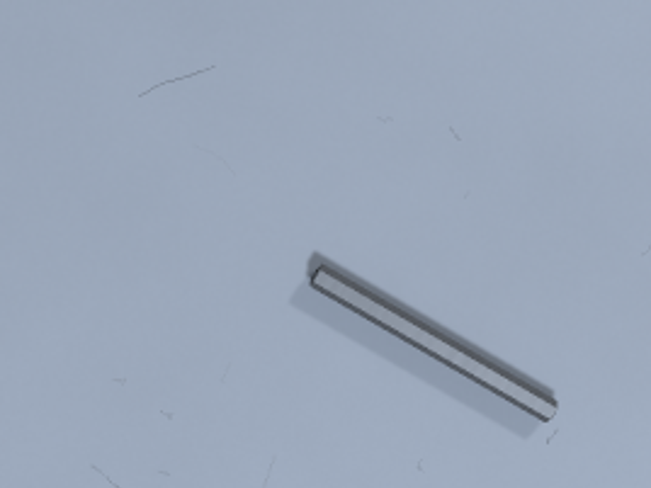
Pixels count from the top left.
### Point (100, 217): less than 0.1 m from camera?
no

### What's the 3D distance point (100, 217) to point (268, 290) in m?
approx. 0.026 m

### What depth does the camera see point (598, 183) at in m?
approx. 0.203 m

